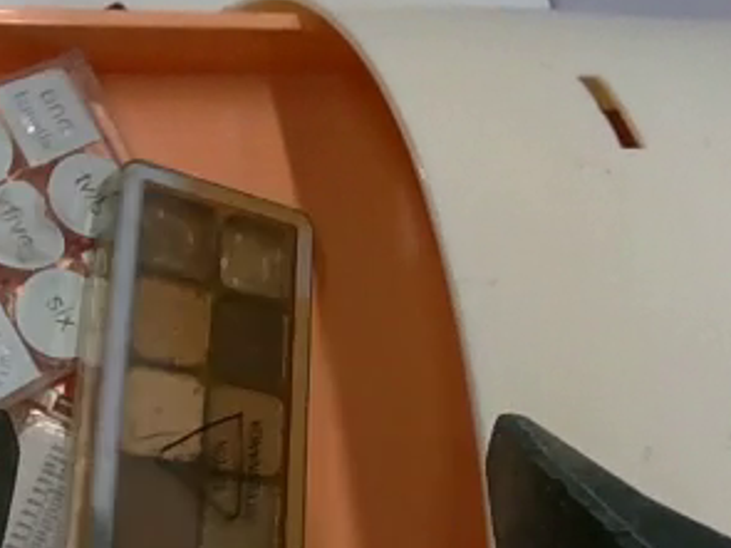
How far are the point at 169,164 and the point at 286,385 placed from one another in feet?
0.221

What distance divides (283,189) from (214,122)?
0.025 metres

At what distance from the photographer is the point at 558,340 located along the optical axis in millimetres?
190

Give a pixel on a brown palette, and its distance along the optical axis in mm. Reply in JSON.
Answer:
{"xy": [192, 494], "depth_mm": 193}

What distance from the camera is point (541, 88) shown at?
0.717 feet

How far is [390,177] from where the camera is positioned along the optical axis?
24.8 cm

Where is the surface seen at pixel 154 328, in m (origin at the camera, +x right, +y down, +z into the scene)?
(-0.043, 0.011, 0.197)

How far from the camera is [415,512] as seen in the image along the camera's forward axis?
0.248 metres

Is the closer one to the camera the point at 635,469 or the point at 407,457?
the point at 635,469

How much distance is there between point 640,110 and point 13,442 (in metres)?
0.155

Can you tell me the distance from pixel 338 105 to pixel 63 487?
116mm

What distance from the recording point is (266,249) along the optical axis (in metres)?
0.216

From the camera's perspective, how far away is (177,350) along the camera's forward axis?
7.80 inches

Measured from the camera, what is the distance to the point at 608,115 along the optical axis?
0.221 m

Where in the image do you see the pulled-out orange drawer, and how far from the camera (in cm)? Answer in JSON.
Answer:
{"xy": [412, 469], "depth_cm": 24.9}

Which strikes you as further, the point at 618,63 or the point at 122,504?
the point at 618,63

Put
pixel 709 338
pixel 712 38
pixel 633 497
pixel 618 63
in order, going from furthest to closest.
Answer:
pixel 712 38, pixel 618 63, pixel 709 338, pixel 633 497

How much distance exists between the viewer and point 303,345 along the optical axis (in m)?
0.217

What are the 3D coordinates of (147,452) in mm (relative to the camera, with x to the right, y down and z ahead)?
(-44, 36, 190)
